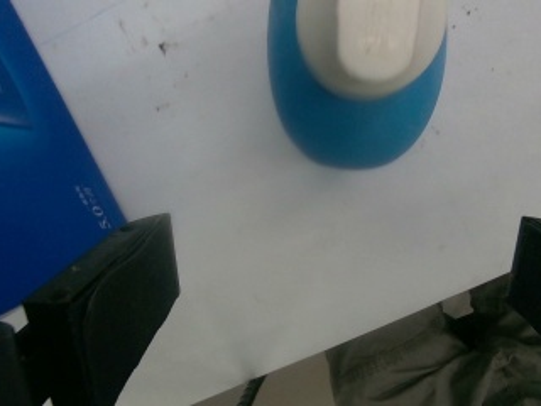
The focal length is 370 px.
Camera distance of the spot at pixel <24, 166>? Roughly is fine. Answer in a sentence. From the lens, the spot at pixel <24, 166> is about 22 centimeters away.
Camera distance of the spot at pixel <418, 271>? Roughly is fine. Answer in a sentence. From the lens, the spot at pixel <418, 271> is about 27 centimeters away.
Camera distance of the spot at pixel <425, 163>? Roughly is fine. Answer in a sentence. From the lens, the spot at pixel <425, 163> is about 26 centimeters away.
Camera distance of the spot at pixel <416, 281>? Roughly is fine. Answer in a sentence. From the lens, the spot at pixel <416, 281> is about 27 centimeters away.
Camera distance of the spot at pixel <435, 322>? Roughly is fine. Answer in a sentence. From the lens, the spot at pixel <435, 322> is about 45 centimeters away.
